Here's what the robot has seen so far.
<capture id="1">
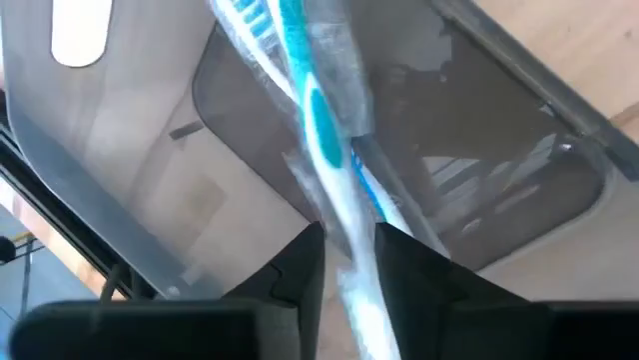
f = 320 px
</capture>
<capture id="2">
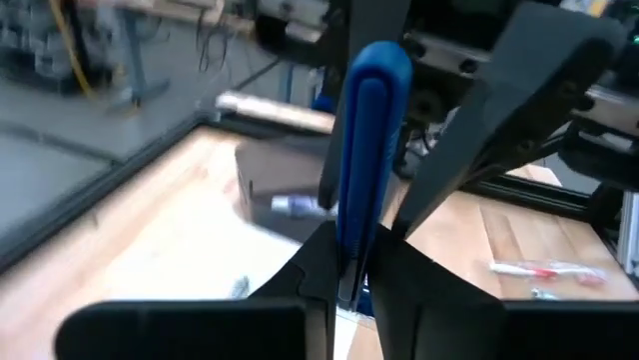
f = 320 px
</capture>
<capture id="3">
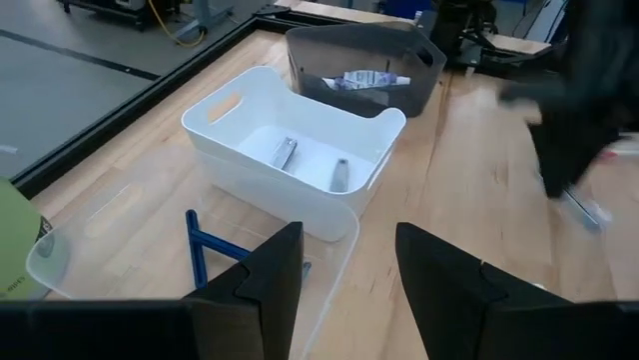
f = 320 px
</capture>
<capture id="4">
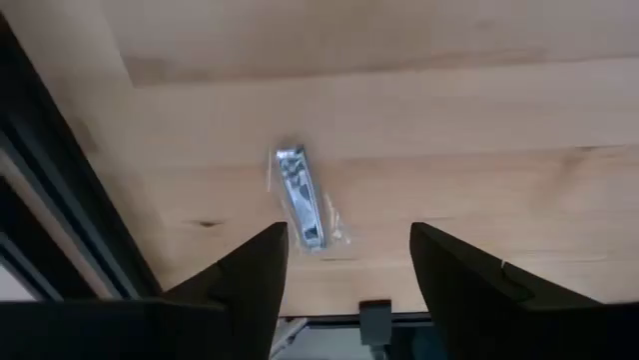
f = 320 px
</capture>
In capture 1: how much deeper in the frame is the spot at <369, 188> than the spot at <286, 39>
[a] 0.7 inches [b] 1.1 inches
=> [b]
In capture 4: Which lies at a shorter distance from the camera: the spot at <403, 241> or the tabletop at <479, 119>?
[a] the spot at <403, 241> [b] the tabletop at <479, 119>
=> [b]
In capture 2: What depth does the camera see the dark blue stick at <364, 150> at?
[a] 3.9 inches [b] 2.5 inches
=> [b]
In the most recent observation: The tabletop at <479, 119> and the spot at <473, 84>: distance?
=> 0.8 inches
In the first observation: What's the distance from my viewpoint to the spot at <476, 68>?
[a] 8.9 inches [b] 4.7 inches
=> [b]
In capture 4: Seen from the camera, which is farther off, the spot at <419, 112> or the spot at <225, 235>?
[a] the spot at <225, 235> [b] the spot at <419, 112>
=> [a]
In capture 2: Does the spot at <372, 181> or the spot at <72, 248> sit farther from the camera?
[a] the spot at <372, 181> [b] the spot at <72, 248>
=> [b]
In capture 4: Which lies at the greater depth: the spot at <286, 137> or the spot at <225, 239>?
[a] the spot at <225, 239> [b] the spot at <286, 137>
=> [a]
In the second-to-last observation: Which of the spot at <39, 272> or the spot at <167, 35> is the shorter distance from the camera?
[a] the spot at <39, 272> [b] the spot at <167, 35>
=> [a]
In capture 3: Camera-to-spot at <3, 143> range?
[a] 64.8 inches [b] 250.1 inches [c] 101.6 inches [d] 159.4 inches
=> [a]
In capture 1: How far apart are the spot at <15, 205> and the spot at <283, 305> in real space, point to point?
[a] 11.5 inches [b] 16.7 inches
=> [b]
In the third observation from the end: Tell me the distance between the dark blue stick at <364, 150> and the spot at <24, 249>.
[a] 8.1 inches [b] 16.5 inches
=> [b]
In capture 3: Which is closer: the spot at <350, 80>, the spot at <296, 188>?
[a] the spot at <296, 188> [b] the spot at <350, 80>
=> [a]
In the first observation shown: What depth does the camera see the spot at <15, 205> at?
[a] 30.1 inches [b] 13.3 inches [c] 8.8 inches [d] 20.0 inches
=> [b]
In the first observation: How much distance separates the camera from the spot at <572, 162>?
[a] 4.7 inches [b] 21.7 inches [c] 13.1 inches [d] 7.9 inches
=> [a]
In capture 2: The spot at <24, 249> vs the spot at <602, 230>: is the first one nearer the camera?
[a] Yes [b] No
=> [a]
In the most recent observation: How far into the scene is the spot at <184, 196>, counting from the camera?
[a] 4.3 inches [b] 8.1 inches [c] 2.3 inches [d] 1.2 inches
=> [b]
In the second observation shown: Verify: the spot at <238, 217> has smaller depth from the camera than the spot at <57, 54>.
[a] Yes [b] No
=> [a]
